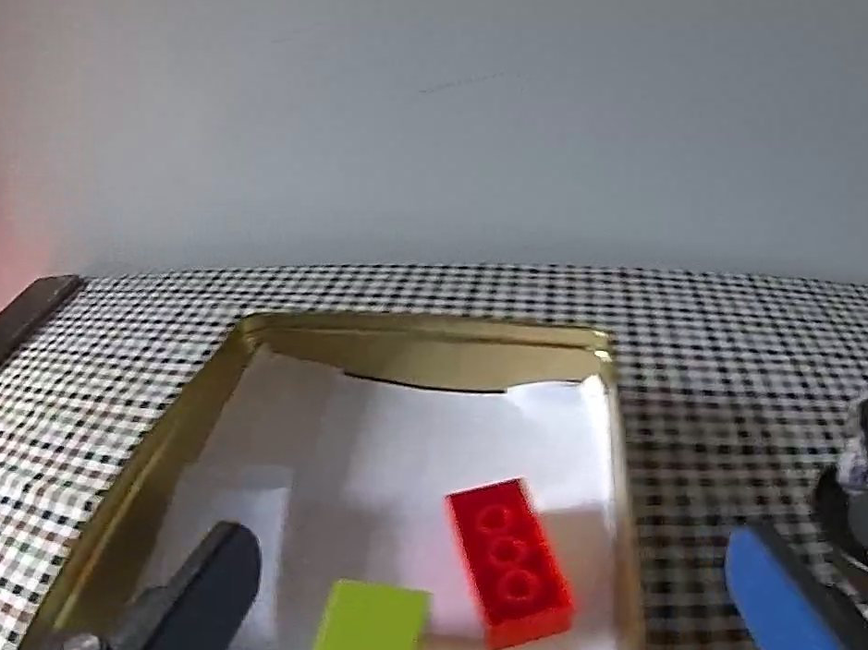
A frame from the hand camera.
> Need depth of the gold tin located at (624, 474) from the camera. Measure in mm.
189 millimeters
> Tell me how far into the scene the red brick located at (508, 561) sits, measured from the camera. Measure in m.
0.192 meters
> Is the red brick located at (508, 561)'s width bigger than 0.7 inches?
yes
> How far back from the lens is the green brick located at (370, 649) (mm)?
149 millimeters
